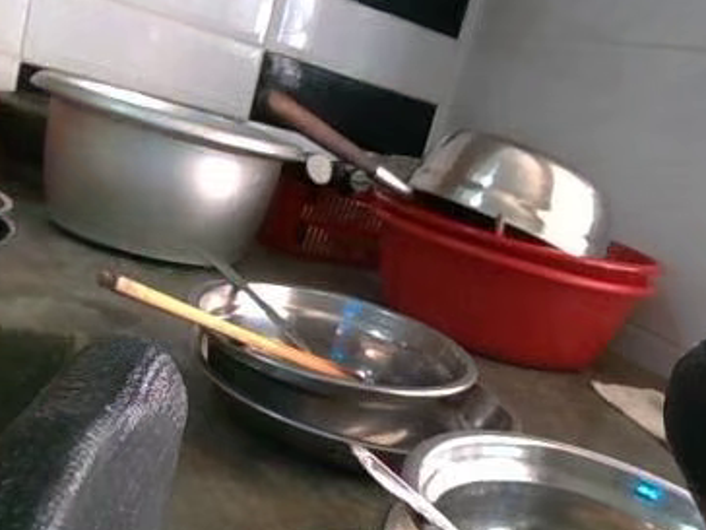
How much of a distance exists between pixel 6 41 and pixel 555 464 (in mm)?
813

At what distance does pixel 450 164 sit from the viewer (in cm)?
69.6

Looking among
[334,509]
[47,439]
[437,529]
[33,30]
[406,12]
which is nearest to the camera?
[47,439]

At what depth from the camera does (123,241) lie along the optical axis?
64.8 centimetres

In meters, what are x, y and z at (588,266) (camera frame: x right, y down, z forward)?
(0.187, 0.002, 0.623)

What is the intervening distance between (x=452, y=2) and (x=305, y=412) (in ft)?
2.90

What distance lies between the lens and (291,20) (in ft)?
3.37

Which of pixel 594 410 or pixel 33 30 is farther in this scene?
pixel 33 30

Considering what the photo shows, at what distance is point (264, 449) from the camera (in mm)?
374

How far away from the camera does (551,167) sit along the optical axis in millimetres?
674

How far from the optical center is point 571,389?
635mm

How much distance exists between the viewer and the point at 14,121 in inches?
32.22

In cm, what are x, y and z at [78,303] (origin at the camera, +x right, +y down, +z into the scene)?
(-17.7, 2.5, 50.9)

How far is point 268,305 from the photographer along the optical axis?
463 millimetres

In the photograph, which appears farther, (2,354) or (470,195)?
(470,195)

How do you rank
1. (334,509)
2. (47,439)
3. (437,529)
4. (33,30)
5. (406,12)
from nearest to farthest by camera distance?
(47,439) → (437,529) → (334,509) → (33,30) → (406,12)

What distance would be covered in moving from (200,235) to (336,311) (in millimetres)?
220

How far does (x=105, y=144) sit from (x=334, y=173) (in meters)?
0.26

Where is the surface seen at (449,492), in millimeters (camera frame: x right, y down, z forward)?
(37, 86, 296)

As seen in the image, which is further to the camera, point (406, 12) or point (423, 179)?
point (406, 12)

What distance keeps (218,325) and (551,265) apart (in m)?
0.35

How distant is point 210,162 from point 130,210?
7.6 centimetres

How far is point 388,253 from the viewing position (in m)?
0.70
